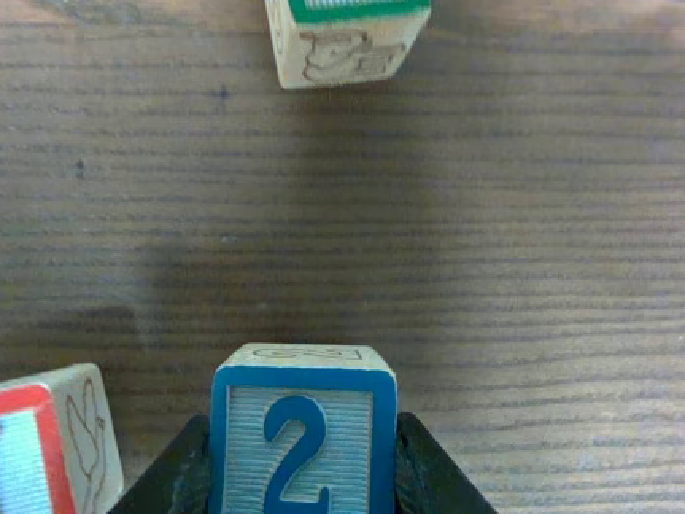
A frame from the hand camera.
How far away does the spot at pixel (x=669, y=404) sit from the point where this was shot in m?
About 0.138 metres.
Work out which of the spot at pixel (x=352, y=357) and the spot at pixel (x=242, y=15) is closer to the camera.
Going with the spot at pixel (x=352, y=357).
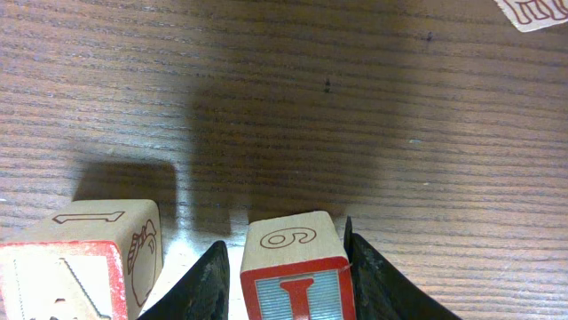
How far away does the spot at pixel (x=388, y=305) sit from the point where this was shot in m?
About 0.063 metres.
Work out which of the spot at pixel (x=34, y=165) and the spot at pixel (x=474, y=298) is closer to the camera.
Going with the spot at pixel (x=34, y=165).
